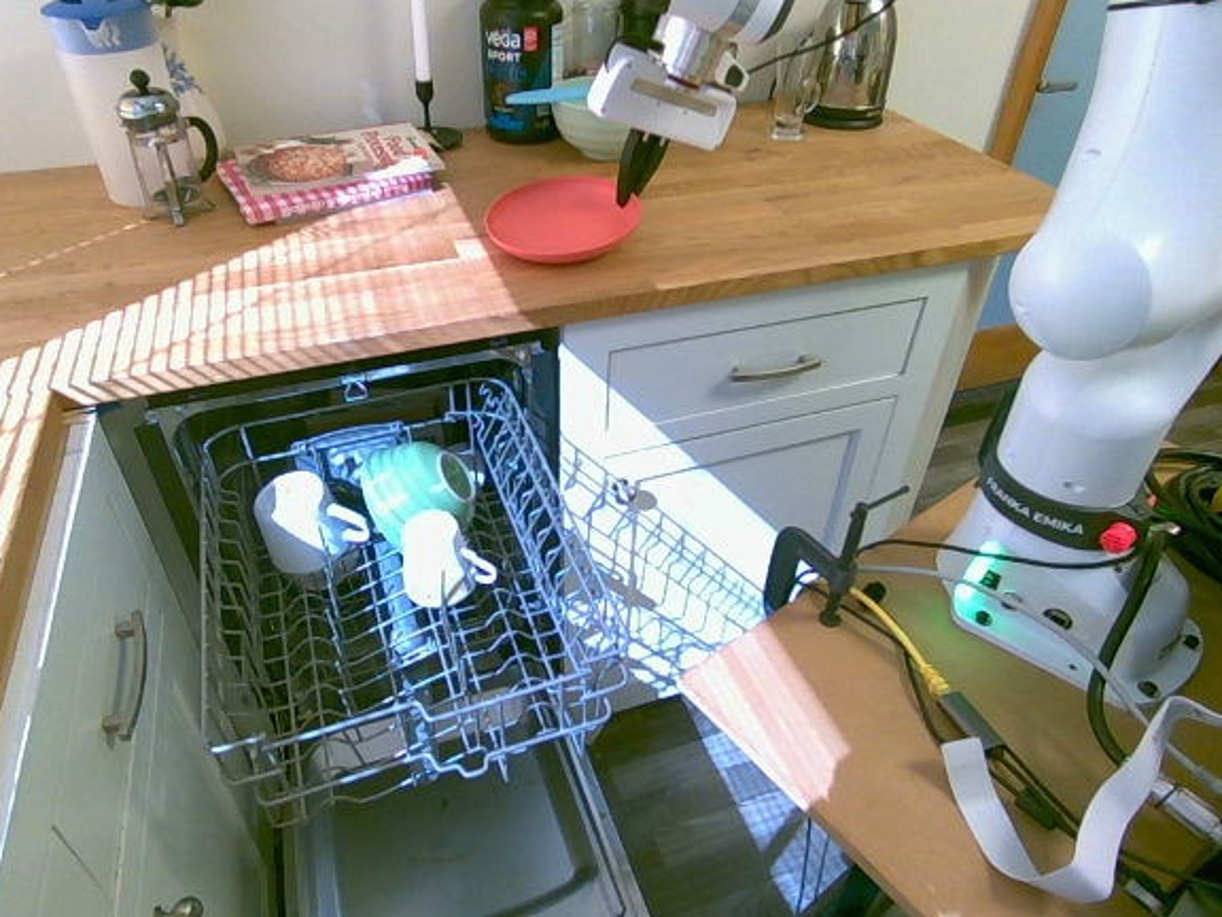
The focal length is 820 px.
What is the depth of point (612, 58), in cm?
91.9
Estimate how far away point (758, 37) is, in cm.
85.5
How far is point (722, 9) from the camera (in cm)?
82.2
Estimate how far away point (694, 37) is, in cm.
91.5
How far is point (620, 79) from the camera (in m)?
0.924
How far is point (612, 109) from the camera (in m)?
0.942
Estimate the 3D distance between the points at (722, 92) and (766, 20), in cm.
15.9
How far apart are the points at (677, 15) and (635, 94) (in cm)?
11.8
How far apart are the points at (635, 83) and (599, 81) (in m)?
0.042
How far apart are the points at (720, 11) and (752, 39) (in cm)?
5.5
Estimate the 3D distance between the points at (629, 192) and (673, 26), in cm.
19.5
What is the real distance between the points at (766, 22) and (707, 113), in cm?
18.0
